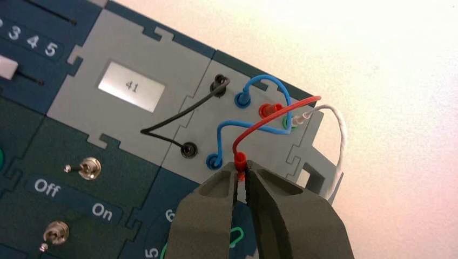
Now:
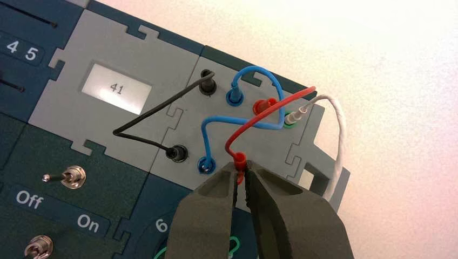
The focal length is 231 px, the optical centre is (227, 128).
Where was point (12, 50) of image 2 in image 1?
[32, 45]
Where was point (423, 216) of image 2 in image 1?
[404, 214]
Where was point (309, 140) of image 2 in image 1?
[308, 142]
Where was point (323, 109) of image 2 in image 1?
[322, 114]
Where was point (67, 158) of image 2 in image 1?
[83, 151]
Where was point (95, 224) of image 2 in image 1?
[109, 213]
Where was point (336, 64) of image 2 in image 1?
[334, 70]
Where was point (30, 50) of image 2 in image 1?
[50, 46]
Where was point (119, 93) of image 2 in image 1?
[134, 90]
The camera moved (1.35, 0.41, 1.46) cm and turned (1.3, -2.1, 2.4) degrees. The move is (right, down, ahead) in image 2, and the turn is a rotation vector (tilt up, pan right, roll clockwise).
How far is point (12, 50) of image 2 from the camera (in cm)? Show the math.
Same point in image 1: (32, 45)
Lens distortion: small
Without the rotation = (32, 45) rotated by (-1.3, 2.1, -2.4) degrees = (44, 61)
Parallax in x = 44 − 12 = 32 px
Pixels from centre = 44 − 227 = -183 px
Depth = (focal length × move right − pixels from centre × move ahead) / parallax = (231 × 1.35 − (-183) × 1.46) / 32 = (311.85 − (-267.18)) / 32 = 579.03 / 32 = 18.1 cm
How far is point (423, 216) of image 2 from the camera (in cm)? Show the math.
Same point in image 1: (404, 214)
Lens distortion: small
Without the rotation = (404, 214) rotated by (-1.3, 2.1, -2.4) degrees = (423, 215)
Parallax in y = 215 − 216 = -1 px, too small to triangulate
Depth by eye ≈ 27.8 cm
